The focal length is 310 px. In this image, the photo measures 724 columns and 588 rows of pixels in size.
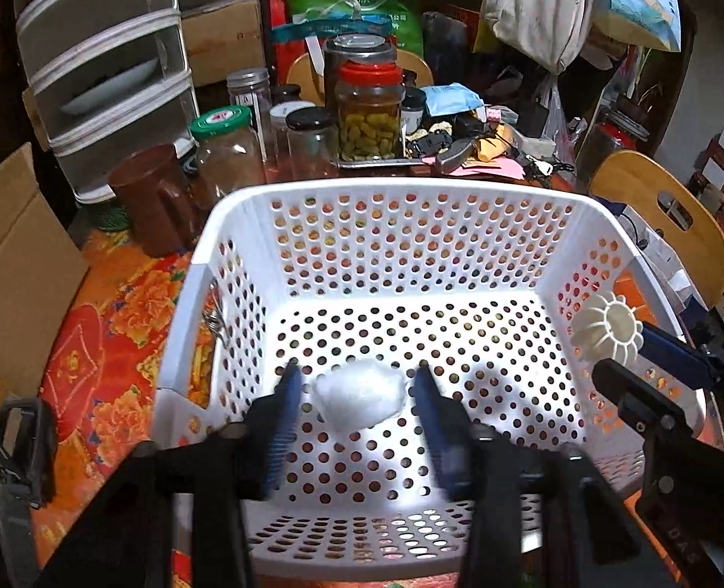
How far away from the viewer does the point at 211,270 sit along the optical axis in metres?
0.16

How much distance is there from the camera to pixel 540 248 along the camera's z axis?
24.5 centimetres

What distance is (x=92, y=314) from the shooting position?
264 mm

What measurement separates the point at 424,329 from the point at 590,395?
166 millimetres

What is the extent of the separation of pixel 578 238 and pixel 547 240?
30 millimetres

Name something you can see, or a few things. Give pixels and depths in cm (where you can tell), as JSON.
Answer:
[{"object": "wooden chair", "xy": [670, 215]}, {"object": "brown cup", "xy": [150, 200], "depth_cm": 25.8}, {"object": "black clip", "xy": [21, 444]}, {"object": "cardboard box", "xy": [10, 266]}, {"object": "white perforated basket", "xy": [391, 190], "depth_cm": 20.0}]

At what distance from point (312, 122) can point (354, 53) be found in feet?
0.44

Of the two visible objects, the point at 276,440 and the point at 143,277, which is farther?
the point at 143,277

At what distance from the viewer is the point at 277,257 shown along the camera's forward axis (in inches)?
9.11

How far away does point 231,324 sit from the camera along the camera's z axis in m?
0.18

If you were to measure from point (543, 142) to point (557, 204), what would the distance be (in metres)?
0.39

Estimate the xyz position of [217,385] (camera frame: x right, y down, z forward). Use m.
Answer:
(-0.078, 0.050, 0.152)

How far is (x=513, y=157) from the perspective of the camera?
43.8 cm

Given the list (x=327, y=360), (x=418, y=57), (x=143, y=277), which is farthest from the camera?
(x=418, y=57)

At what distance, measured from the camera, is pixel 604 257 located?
7.87 inches

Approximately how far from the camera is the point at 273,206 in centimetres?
20.0

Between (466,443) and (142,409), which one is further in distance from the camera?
(142,409)

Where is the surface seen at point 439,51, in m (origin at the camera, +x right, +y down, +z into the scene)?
(0.242, -0.745, 0.726)
